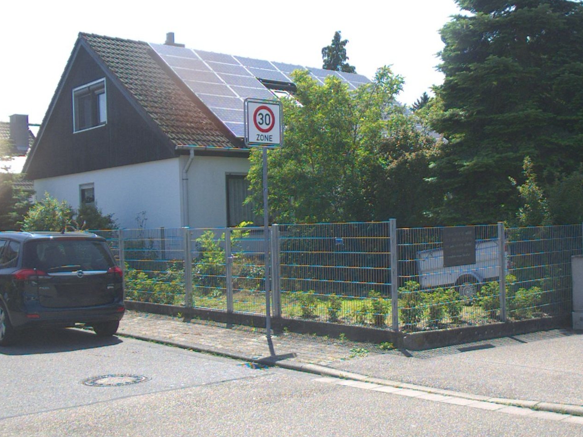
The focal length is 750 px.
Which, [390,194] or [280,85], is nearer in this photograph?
[390,194]

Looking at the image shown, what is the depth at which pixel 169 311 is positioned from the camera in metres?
14.4

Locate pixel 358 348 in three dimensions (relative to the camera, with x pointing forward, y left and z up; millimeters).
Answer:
(9820, -883, -1635)

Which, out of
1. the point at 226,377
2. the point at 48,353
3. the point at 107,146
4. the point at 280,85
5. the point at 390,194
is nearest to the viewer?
the point at 226,377

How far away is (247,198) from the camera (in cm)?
2108

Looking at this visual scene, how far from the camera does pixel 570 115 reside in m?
15.3

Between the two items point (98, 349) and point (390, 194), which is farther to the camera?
point (390, 194)

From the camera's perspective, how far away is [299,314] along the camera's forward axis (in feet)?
41.1

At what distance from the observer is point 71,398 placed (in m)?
7.53

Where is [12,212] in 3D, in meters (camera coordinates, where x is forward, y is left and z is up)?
(24.93, 9.04, 0.18)

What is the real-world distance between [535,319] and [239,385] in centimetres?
550

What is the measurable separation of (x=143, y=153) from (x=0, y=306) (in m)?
9.57

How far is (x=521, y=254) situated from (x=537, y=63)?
533cm

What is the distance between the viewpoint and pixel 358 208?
714 inches

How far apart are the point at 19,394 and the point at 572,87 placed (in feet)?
39.3

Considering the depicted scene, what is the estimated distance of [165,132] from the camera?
19.4 meters

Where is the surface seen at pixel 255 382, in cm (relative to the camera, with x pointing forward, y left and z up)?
(826, 40, -172)

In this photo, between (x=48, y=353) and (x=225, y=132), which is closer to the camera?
(x=48, y=353)

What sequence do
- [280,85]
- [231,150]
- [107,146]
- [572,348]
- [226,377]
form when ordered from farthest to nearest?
[280,85] → [107,146] → [231,150] → [572,348] → [226,377]

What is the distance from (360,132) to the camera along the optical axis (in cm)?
1818

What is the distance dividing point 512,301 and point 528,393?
476cm

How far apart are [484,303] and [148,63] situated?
49.5 feet

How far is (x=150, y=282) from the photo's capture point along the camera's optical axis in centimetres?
1552
